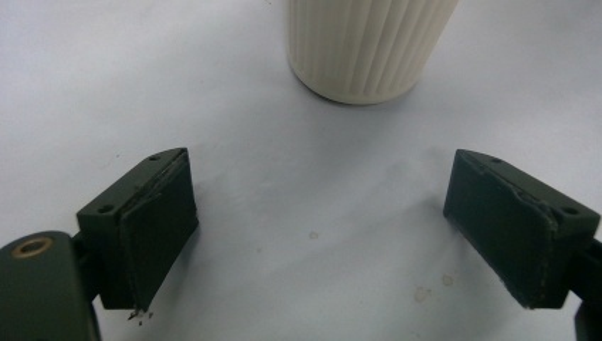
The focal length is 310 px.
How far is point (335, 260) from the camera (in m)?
0.097
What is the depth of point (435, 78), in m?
0.128
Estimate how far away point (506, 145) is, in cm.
11.6
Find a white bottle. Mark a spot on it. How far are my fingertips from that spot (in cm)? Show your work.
Where the fingertips would meet: at (328, 176), depth ≈ 11.2 cm
White bottle: at (362, 41), depth ≈ 9.5 cm
Ahead = object depth − fingertip depth = 9.5 − 11.2 = -1.7 cm
Right of the fingertips ≈ 0.9 cm
Down from the fingertips ≈ -4.2 cm
Straight-line distance = √(ahead² + right² + down²) = √((-1.7)² + 0.9² + (-4.2)²) = 4.6 cm
